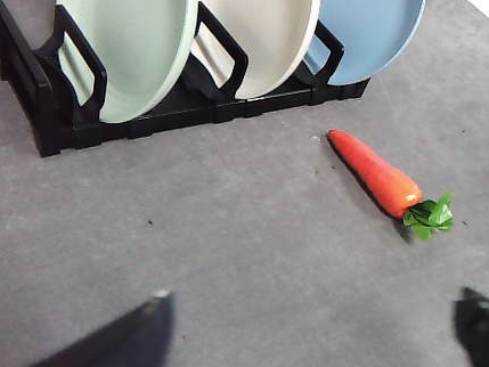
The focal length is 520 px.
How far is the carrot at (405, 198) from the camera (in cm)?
58.2
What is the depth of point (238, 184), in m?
0.512
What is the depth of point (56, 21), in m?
0.489
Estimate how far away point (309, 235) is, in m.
0.500
